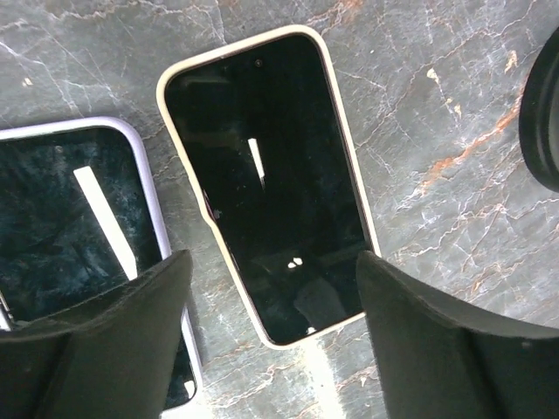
- Can the hand, opened 15 cm, get around the phone @ <251, 108>? (Y/N)
- Y.
- How long is the phone @ <251, 108> from one end to the other? A rough figure will do.
- 15 cm.
